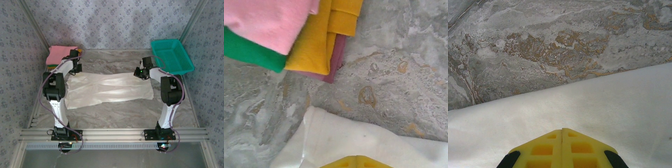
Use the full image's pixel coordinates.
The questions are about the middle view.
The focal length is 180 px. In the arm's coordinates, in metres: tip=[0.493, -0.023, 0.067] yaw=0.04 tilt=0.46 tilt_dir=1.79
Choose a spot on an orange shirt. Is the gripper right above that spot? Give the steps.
Orange shirt: at (323, 30)
Spot straight below the gripper: (359, 150)
Gap right in the image ~ -0.019 m
Gap up in the image ~ 0.076 m
Image right, in the arm's axes = (cos(yaw), sin(yaw)) = (cos(0.04), sin(0.04)) = (0.999, 0.040)
Image up, in the arm's axes = (-sin(yaw), cos(yaw)) = (-0.040, 0.999)
Move = gap right * image right + gap up * image up = -0.019 * (0.999, 0.040) + 0.076 * (-0.040, 0.999) = (-0.022, 0.075) m
Target = tip + move = (0.493, -0.023) + (-0.022, 0.075) = (0.471, 0.052) m
Length of the move = sqrt((-0.022)**2 + 0.075**2) = 0.078 m
Lined up (within 0.02 m)? 0.078 >= 0.02, so no
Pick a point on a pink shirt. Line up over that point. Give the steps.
Pink shirt: at (259, 11)
Spot straight below the gripper: (359, 150)
Gap right in the image ~ -0.039 m
Gap up in the image ~ 0.073 m
Image right, in the arm's axes = (cos(yaw), sin(yaw)) = (cos(0.04), sin(0.04)) = (0.999, 0.040)
Image up, in the arm's axes = (-sin(yaw), cos(yaw)) = (-0.040, 0.999)
Move = gap right * image right + gap up * image up = -0.039 * (0.999, 0.040) + 0.073 * (-0.040, 0.999) = (-0.042, 0.071) m
Target = tip + move = (0.493, -0.023) + (-0.042, 0.071) = (0.451, 0.048) m
Length of the move = sqrt((-0.042)**2 + 0.071**2) = 0.082 m
Already lined up (within 0.02 m)? 0.082 >= 0.02, so no
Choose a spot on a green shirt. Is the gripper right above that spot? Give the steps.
Green shirt: at (241, 50)
Spot straight below the gripper: (359, 150)
Gap right in the image ~ -0.062 m
Gap up in the image ~ 0.062 m
Image right, in the arm's axes = (cos(yaw), sin(yaw)) = (cos(0.04), sin(0.04)) = (0.999, 0.040)
Image up, in the arm's axes = (-sin(yaw), cos(yaw)) = (-0.040, 0.999)
Move = gap right * image right + gap up * image up = -0.062 * (0.999, 0.040) + 0.062 * (-0.040, 0.999) = (-0.064, 0.059) m
Target = tip + move = (0.493, -0.023) + (-0.064, 0.059) = (0.429, 0.036) m
Length of the move = sqrt((-0.064)**2 + 0.059**2) = 0.087 m
Lined up (within 0.02 m)? 0.087 >= 0.02, so no
